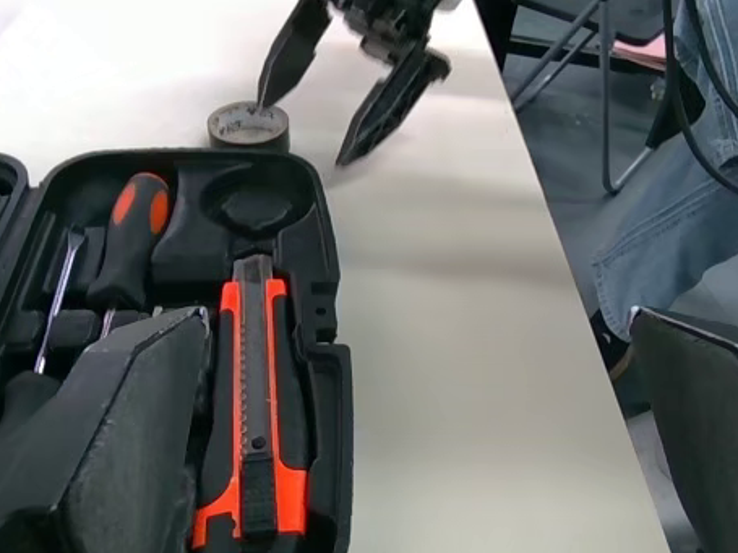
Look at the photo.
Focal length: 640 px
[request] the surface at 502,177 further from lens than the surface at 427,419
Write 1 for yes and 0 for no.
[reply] 1
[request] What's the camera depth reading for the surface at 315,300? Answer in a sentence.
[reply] That's 27.1 cm.
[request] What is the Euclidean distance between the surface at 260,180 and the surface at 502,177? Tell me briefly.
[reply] Just about 15.5 cm.
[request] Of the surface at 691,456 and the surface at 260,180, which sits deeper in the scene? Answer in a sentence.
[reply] That would be the surface at 260,180.
